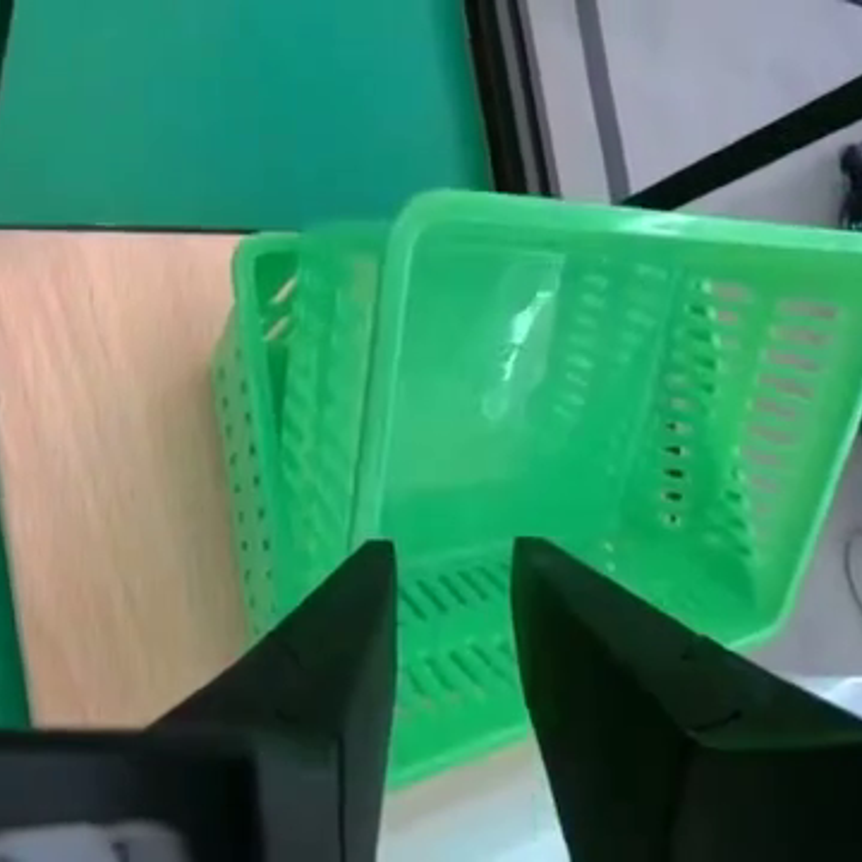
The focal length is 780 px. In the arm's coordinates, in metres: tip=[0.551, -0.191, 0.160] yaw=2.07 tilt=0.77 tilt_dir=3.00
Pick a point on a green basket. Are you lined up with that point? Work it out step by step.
Green basket: pixel (614, 381)
Going straight down, the gripper lands at: (221, 589)
Gap right in the image ≈ 0.116 m
Gap up in the image ≈ 0.066 m
Image right, in the arm's axes = (cos(yaw), sin(yaw)) = (cos(2.07), sin(2.07)) = (-0.479, 0.878)
Image up, in the arm's axes = (-sin(yaw), cos(yaw)) = (-0.878, -0.479)
Move = gap right × image right + gap up × image up = 0.116 × (-0.479, 0.878) + 0.066 × (-0.878, -0.479) = (-0.114, 0.070) m
Target = tip + move = (0.551, -0.191) + (-0.114, 0.070) = (0.437, -0.121) m
Distance to move = √((-0.114)² + 0.070²) = 0.134 m
Lined up (within 0.02 m)? 0.134 ≥ 0.02, so no
